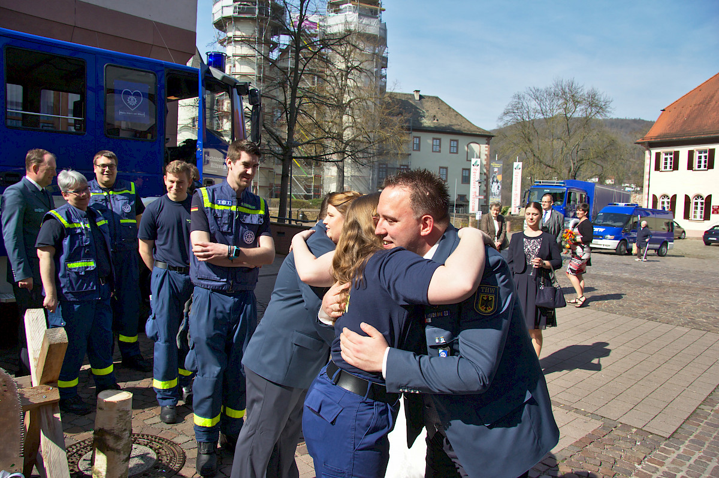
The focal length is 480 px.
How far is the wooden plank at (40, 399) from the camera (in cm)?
229.3
